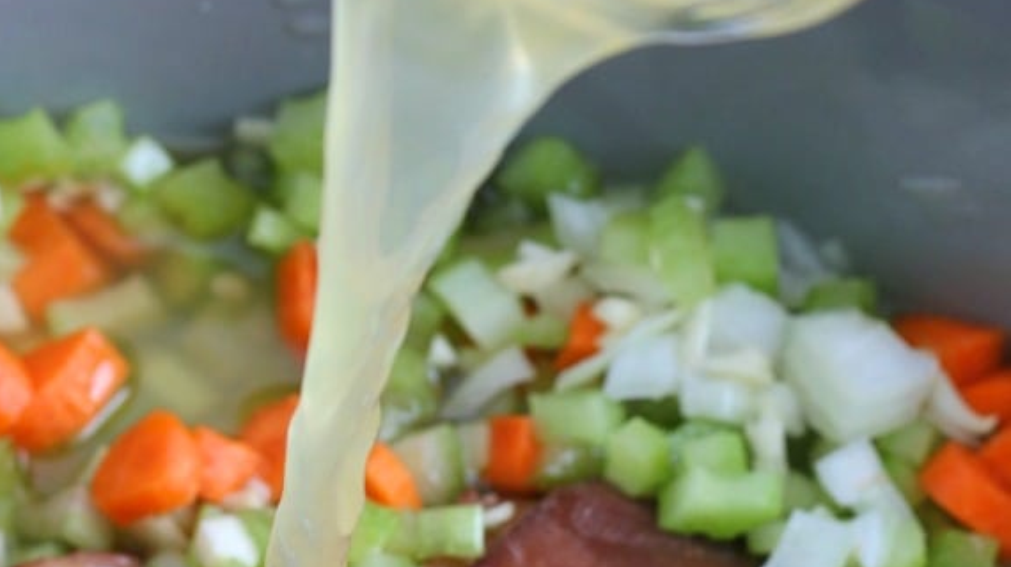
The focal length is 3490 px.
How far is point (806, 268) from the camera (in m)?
0.438
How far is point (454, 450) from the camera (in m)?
0.421
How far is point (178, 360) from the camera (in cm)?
43.5
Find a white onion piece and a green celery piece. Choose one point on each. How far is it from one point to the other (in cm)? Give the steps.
White onion piece: pixel (855, 374), depth ≈ 41.9 cm
Green celery piece: pixel (719, 502), depth ≈ 40.6 cm
Difference across the image ≈ 2.2 cm
Depth difference = 41.9 − 40.6 = 1.3 cm
Total distance = √(difference across the image² + depth difference²) = √(2.2² + 1.3²) = 2.6 cm
